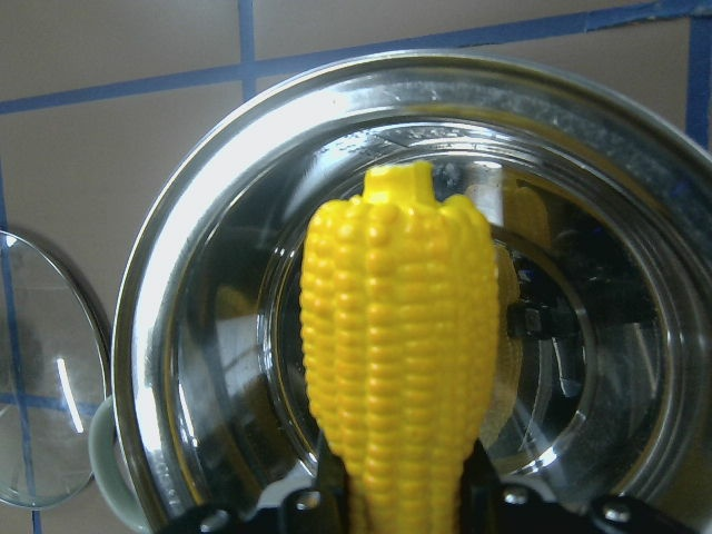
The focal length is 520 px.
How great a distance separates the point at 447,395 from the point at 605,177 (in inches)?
3.29

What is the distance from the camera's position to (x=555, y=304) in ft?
0.77

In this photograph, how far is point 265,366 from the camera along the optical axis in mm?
265

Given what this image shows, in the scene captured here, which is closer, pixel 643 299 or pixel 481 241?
pixel 481 241

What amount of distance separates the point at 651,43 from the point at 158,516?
30.6cm

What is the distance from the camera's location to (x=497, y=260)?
9.36 inches

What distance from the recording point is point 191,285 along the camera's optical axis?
0.21 m

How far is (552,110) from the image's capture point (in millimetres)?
150

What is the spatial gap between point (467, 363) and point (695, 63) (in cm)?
20.8

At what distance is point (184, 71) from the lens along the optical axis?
1.116 ft

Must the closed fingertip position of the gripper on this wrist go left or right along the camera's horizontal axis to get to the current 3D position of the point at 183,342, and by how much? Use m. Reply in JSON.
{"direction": "left", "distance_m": 0.087}

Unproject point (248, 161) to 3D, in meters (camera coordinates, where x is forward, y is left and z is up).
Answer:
(0.190, 0.040, 0.039)

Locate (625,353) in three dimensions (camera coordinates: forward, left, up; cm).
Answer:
(21.5, -11.2, -3.5)

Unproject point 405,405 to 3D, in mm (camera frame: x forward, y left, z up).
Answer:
(127, -12, -34)

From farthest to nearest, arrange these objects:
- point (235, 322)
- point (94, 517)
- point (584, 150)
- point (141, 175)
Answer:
point (94, 517), point (141, 175), point (235, 322), point (584, 150)

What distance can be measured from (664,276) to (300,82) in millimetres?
144

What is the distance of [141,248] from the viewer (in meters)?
0.20

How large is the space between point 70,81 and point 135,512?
0.31m

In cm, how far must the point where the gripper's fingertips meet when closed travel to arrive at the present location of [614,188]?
10.7

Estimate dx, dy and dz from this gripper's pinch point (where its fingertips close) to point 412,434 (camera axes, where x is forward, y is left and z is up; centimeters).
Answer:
(-3.2, -0.1, 1.6)

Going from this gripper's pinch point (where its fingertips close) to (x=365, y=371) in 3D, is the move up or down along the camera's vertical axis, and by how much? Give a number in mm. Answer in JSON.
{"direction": "up", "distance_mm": 33}

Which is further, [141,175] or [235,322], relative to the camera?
[141,175]

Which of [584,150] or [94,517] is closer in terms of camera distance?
[584,150]

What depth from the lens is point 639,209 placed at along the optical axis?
0.522 ft

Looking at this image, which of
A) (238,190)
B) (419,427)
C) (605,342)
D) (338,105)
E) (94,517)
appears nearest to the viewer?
(419,427)

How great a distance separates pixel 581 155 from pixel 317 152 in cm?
9.4

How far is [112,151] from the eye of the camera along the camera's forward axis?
36.9 centimetres
